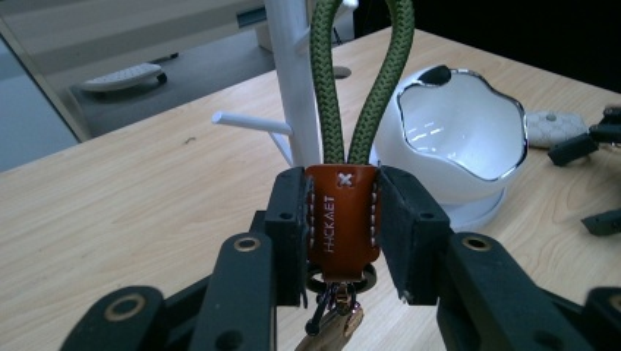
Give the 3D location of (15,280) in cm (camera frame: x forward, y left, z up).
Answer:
(28.9, 26.9, -9.7)

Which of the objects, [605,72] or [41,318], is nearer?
[41,318]

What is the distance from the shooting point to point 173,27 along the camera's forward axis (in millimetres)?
1360

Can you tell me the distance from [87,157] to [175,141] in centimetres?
11.4

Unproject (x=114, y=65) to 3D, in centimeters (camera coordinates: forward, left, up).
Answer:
(128.7, 79.4, 45.0)

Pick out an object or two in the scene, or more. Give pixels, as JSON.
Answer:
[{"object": "keyring", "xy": [341, 208]}]

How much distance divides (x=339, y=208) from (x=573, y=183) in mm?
367

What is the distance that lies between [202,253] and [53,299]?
0.129 metres

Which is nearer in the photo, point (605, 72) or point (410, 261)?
point (410, 261)

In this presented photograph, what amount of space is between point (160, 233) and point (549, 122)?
45.8cm

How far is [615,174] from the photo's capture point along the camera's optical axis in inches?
13.49

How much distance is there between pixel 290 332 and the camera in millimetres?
243

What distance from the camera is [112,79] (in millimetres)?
1671

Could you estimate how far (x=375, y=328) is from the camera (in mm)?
241

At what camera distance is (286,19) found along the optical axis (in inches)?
6.51

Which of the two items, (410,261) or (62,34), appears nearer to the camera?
(410,261)

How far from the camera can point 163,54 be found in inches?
54.54

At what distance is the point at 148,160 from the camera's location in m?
0.406
